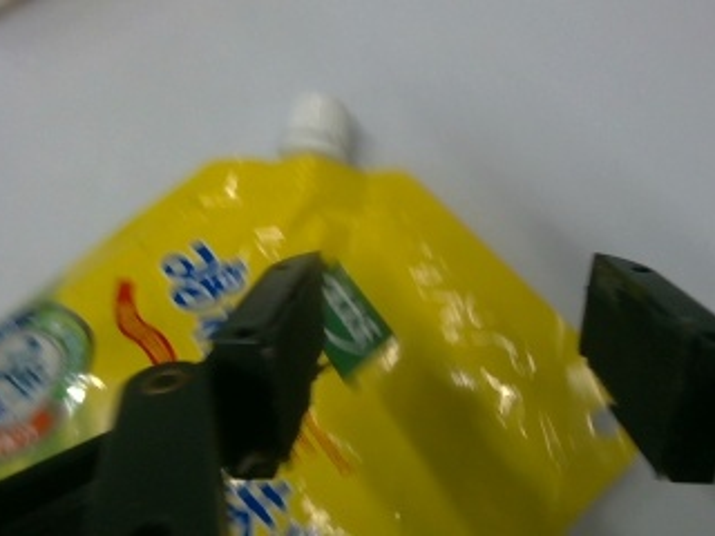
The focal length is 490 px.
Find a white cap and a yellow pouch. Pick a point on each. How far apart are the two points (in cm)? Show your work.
White cap: pixel (318, 130), depth ≈ 14.9 cm
Yellow pouch: pixel (450, 445), depth ≈ 12.6 cm
Offset across the image ≈ 9.6 cm
Depth offset = 14.9 - 12.6 = 2.3 cm
Total distance = √(offset across the image² + depth offset²) = √(9.6² + 2.3²) = 9.9 cm
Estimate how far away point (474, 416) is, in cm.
12.8
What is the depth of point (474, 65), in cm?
18.4
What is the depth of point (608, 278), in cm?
8.9
